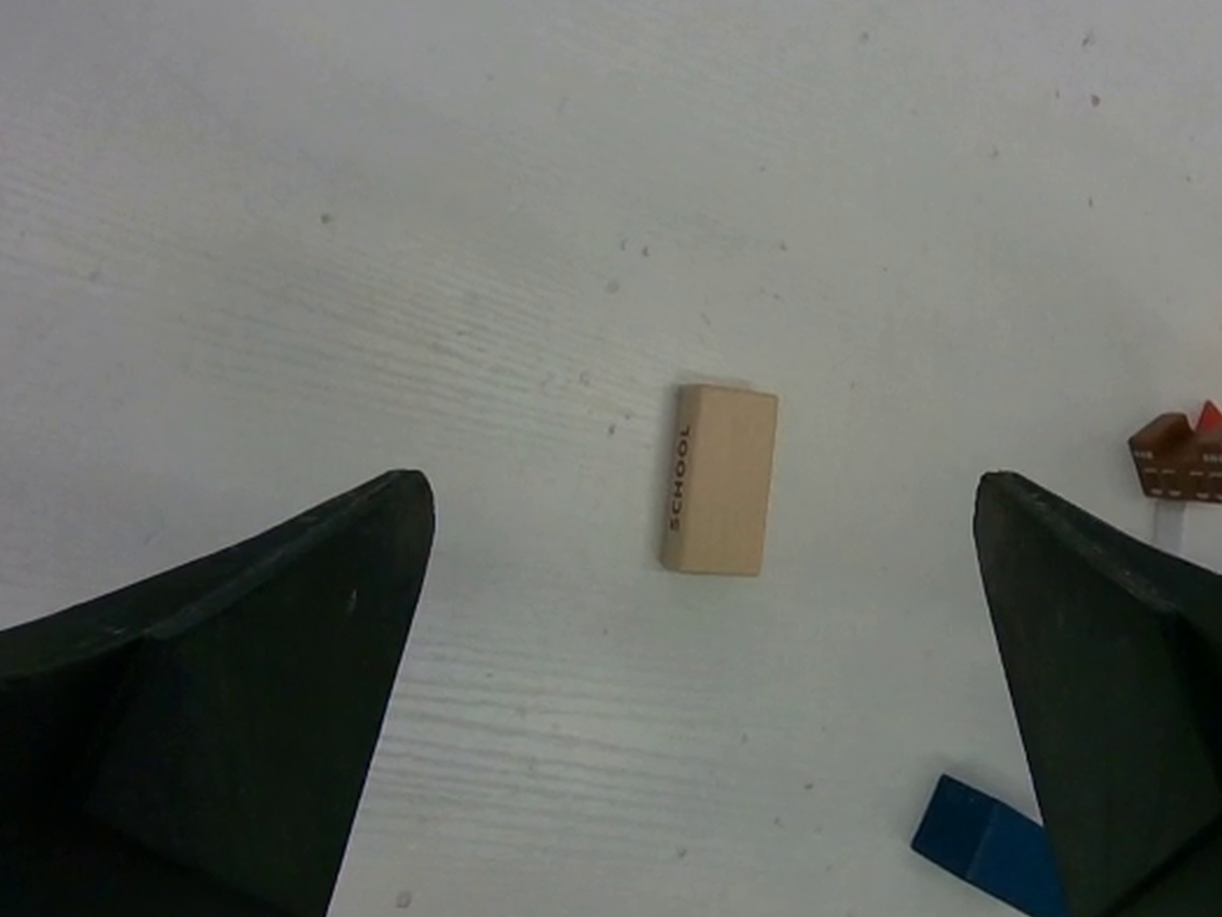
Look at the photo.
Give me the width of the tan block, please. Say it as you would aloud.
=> three centimetres
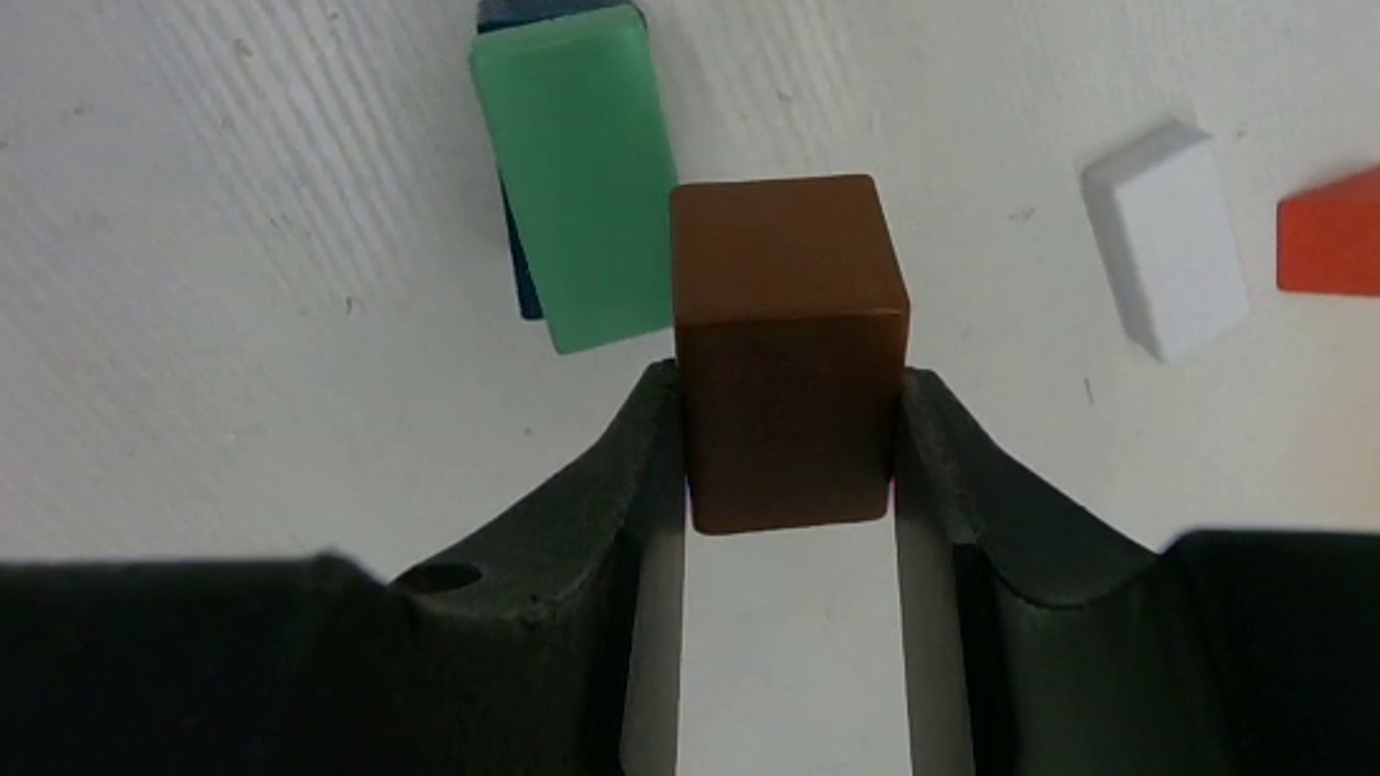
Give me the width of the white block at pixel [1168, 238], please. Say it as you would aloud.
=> three centimetres
